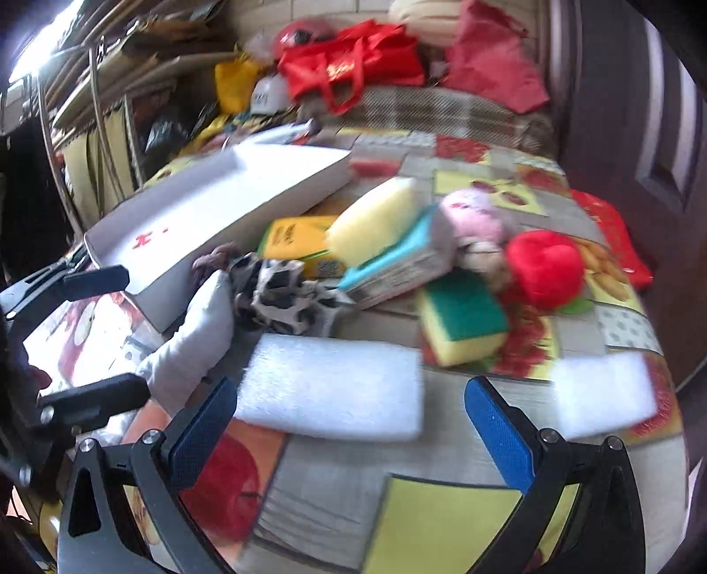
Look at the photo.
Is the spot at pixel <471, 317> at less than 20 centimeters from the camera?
yes
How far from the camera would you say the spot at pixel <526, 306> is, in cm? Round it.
18 centimeters
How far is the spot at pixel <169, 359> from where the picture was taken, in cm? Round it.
12 centimeters
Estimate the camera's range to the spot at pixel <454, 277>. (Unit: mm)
160 millimeters
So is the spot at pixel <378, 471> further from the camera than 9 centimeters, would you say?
yes
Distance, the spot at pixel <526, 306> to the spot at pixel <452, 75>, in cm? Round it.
70 centimeters
